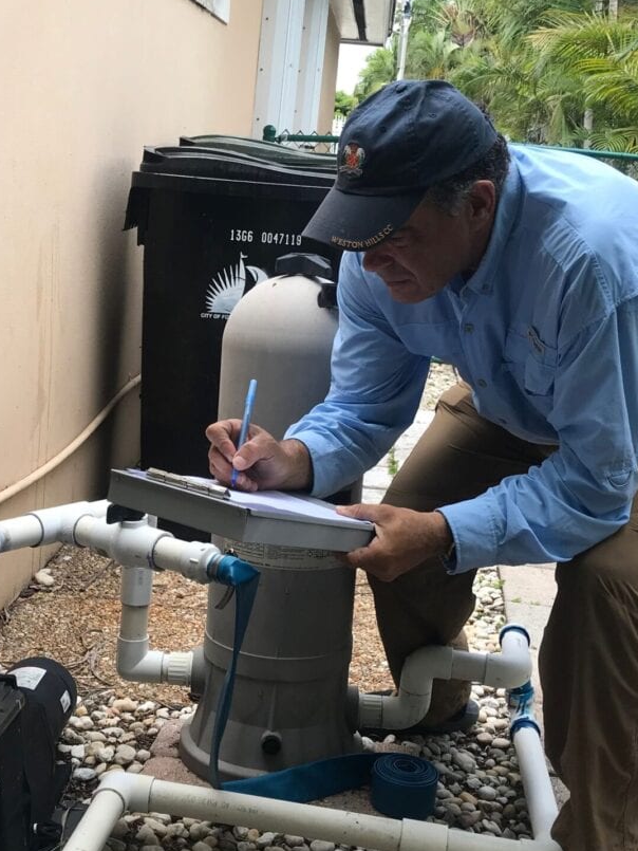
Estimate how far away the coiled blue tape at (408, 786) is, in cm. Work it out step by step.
Edges: (370, 785), (438, 785)
Physical span: about 15.9 cm
Span in pixels = 438 - 370 = 68 px
Focal length: about 1210 px
Distance = focal length * physical span / span in pixels = 1210 * 15.9 / 68 = 282.9 cm
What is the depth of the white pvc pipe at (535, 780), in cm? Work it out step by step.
Edges: (524, 721), (548, 838)
Physical span: about 28.5 cm
Span in pixels = sqrt((548 - 524)^2 + (838 - 721)^2) = 119 px
Distance = focal length * physical span / span in pixels = 1210 * 28.5 / 119 = 289.8 cm
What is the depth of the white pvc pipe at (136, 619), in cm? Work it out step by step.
Edges: (147, 568), (147, 682)
Physical span: about 28.5 cm
Span in pixels = 682 - 568 = 114 px
Distance = focal length * physical span / span in pixels = 1210 * 28.5 / 114 = 302.5 cm
